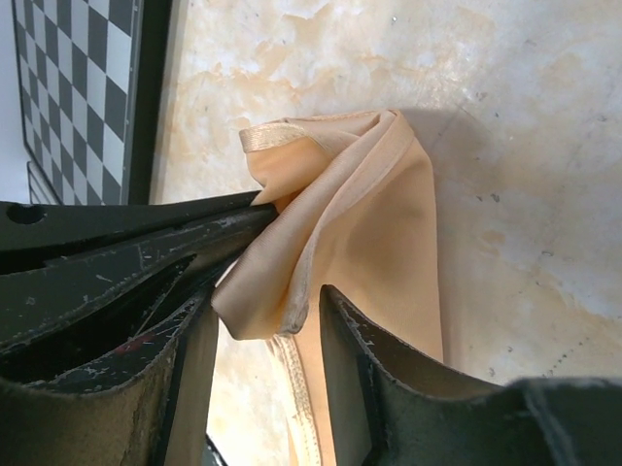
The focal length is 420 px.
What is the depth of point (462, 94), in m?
0.134
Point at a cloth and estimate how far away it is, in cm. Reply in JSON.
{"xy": [341, 165], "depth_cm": 13.2}
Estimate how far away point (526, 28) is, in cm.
11.6
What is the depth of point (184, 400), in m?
0.089
